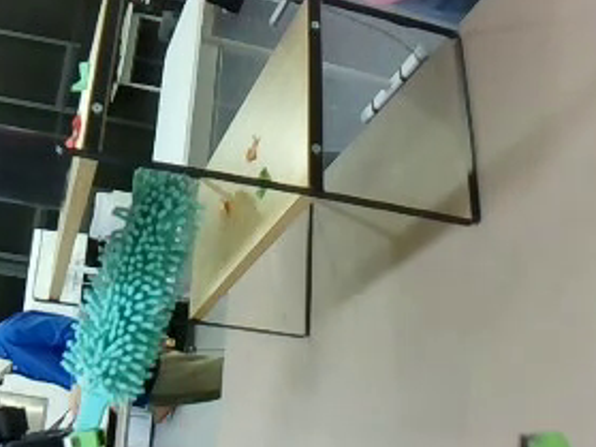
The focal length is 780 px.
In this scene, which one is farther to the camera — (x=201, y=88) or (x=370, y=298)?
(x=201, y=88)

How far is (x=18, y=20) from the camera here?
511.8 cm

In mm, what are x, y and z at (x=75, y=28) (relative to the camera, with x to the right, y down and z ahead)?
(-1542, -1386, 5228)

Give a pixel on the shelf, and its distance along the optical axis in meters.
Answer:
(283,118), 0.681 meters

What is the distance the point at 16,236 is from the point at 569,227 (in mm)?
4820

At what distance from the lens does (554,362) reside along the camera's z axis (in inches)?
20.45

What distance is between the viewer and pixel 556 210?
55.3 cm

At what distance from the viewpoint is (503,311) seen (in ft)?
1.955

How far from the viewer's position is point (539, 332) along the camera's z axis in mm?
545

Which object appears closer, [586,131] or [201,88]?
[586,131]

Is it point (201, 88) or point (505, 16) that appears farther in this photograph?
point (201, 88)

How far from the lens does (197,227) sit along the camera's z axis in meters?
0.836

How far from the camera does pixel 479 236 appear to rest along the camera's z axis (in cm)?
65.3

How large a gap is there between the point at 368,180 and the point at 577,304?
1.440 feet

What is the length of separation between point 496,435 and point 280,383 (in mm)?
570

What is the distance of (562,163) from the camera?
555 millimetres

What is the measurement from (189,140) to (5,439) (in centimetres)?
136.8

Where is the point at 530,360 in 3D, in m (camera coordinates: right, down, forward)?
(0.170, 0.097, 0.544)
